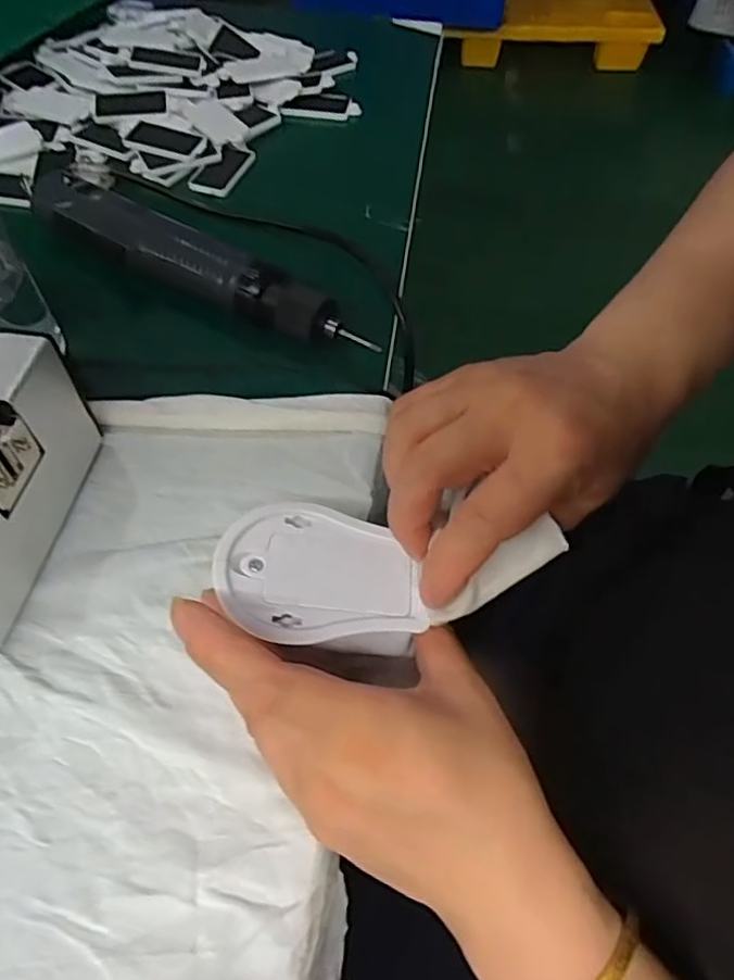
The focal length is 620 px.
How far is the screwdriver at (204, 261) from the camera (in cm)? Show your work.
Edge pixels: (34, 188), (377, 347)
True size across the view ≈ 24.3 cm
Size in the image = √((377 - 34)² + (347 - 188)²) = 378 px
Distance from the camera = focal length · true size / size in the image = 620 · 24.3 / 378 = 39.9 cm
